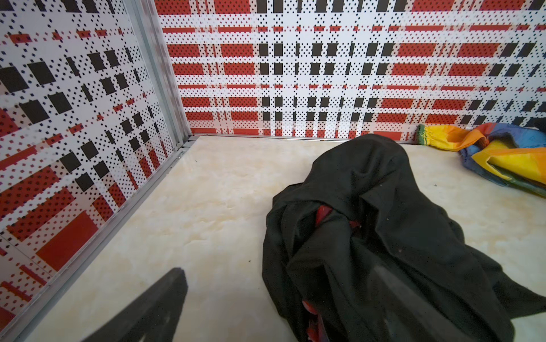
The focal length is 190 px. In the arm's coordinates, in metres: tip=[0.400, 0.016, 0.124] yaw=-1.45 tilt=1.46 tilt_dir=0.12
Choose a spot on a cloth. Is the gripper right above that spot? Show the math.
Cloth: at (319, 264)
Where the gripper would land: below the image
Error right in the image ≈ 0.030 m
Error up in the image ≈ 0.026 m
Image right, in the arm's axes = (cos(yaw), sin(yaw)) = (cos(-1.45), sin(-1.45)) = (0.121, -0.993)
Image up, in the arm's axes = (-sin(yaw), cos(yaw)) = (0.993, 0.121)
Move = error right × image right + error up × image up = 0.030 × (0.121, -0.993) + 0.026 × (0.993, 0.121) = (0.029, -0.027) m
Target = tip + move = (0.400, 0.016) + (0.029, -0.027) = (0.429, -0.011) m
Length of the move = √(0.029² + (-0.027)²) = 0.040 m
Lined up (within 0.02 m)? 0.040 ≥ 0.02, so no
